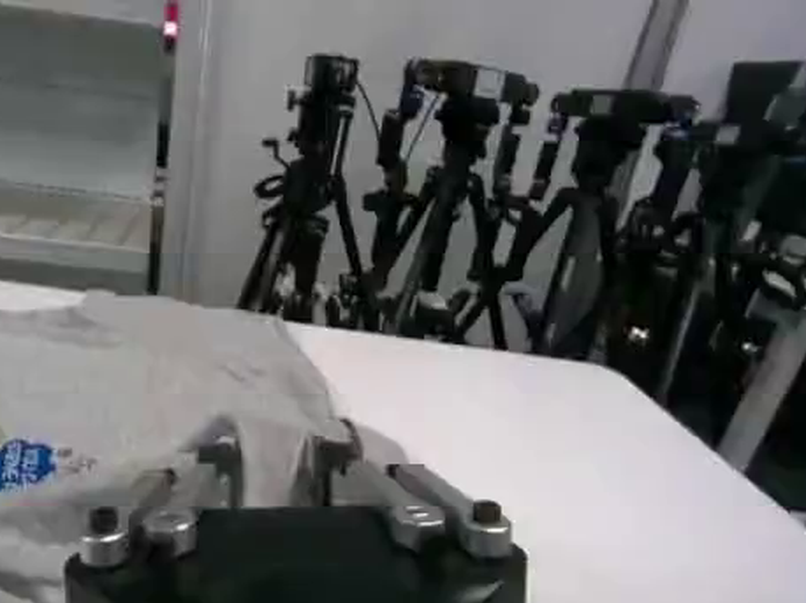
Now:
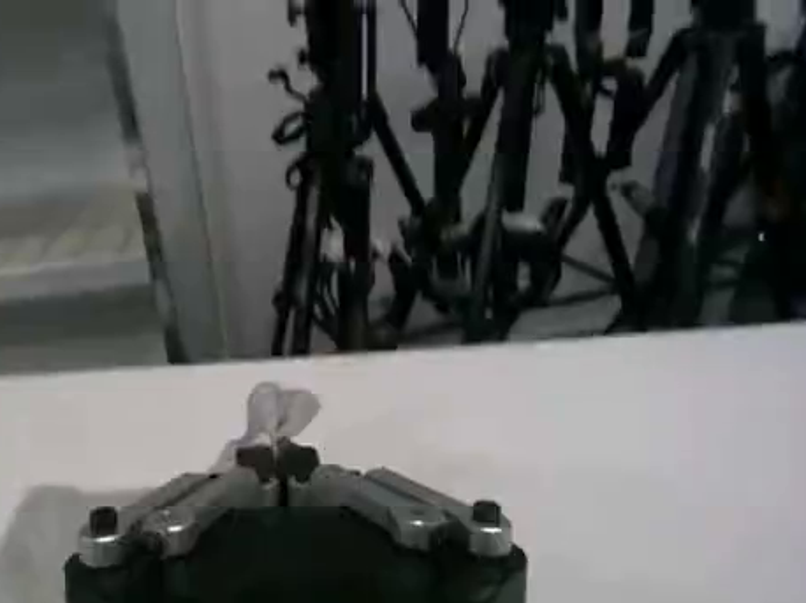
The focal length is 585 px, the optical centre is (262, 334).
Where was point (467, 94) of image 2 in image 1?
[407, 191]
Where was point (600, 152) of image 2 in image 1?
[500, 263]
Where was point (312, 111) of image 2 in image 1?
[290, 177]
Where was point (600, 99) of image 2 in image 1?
[505, 223]
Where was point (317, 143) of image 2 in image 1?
[290, 201]
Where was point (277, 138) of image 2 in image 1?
[259, 190]
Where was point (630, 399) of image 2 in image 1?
[444, 373]
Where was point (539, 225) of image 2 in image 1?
[445, 306]
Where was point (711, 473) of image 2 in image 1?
[470, 406]
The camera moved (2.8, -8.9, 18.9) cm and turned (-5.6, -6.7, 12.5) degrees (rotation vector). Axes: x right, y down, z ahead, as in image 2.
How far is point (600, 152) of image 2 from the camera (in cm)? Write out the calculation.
Match in image 1: (500, 263)
Lens distortion: small
Without the rotation = (500, 263) rotated by (5.6, 6.7, -12.5) degrees = (560, 137)
Shift in x = 560 - 600 = -40 px
Pixels from centre = 560 - 262 = 298 px
Depth = (focal length * move right - pixels from centre * move ahead) / shift = (585 * 2.8 - 298 * 18.9) / (-40) = (1638 - 5632.2) / (-40) = -3994.2 / (-40) = 99.9 cm
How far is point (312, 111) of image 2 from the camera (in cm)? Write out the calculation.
Match in image 1: (290, 177)
Lens distortion: small
Without the rotation = (290, 177) rotated by (5.6, 6.7, -12.5) degrees = (318, 102)
Shift in y = 102 - 111 = -9 px, too small to triangulate
Depth ~ 81.3 cm
